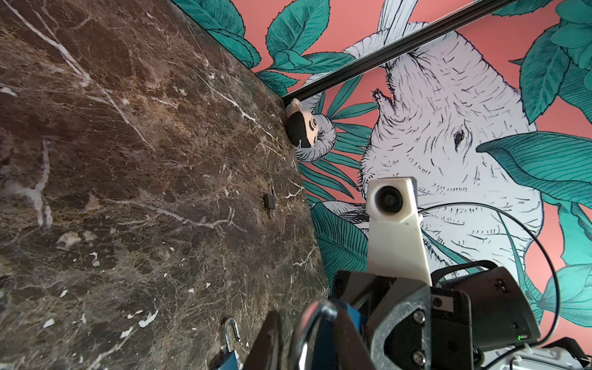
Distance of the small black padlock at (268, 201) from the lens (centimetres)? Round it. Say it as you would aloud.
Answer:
fifty-four centimetres
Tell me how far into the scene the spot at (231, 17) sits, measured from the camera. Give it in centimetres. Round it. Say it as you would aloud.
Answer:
fifty-five centimetres
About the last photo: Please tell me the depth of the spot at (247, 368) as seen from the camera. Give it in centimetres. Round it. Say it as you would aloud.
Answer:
seven centimetres
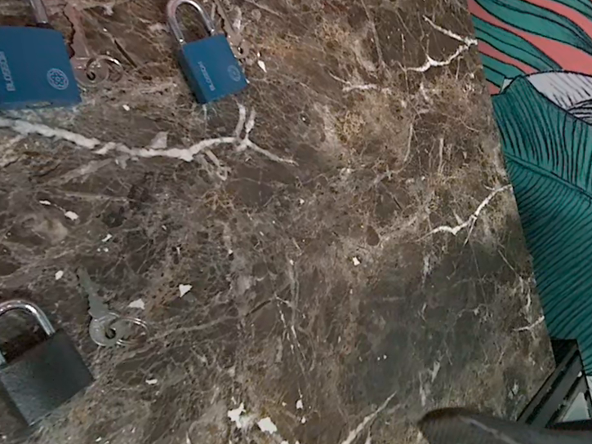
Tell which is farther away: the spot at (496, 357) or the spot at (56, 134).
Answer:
the spot at (496, 357)
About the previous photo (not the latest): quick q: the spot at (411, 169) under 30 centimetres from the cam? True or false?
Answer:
false
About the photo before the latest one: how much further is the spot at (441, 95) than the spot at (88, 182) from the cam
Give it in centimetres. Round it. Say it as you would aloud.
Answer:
forty-seven centimetres
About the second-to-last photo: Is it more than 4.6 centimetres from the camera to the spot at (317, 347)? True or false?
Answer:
true
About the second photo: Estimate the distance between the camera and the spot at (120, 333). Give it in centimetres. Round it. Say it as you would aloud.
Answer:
thirty-two centimetres
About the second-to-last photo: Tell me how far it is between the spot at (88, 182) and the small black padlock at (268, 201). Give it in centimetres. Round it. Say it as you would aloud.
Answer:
thirty-three centimetres
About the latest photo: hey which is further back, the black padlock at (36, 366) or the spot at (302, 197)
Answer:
the spot at (302, 197)
